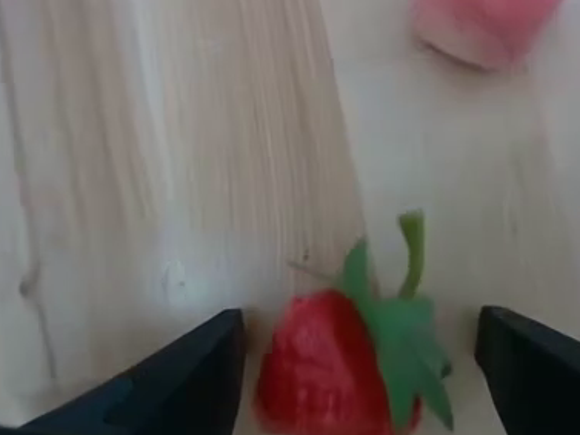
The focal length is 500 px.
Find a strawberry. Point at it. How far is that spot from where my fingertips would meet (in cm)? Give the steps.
Where the fingertips would meet: at (360, 329), depth: about 11.0 cm
Strawberry: at (356, 358), depth: about 9.6 cm
Forward = object depth - fingertip depth = 9.6 - 11.0 = -1.4 cm
Right of the fingertips: about -0.2 cm
Down from the fingertips: about 0.4 cm
Distance = sqrt(forward^2 + right^2 + down^2) = sqrt((-1.4)^2 + (-0.2)^2 + 0.4^2) = 1.5 cm
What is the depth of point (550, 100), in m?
0.114
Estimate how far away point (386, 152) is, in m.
0.114
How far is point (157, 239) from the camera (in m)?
0.114
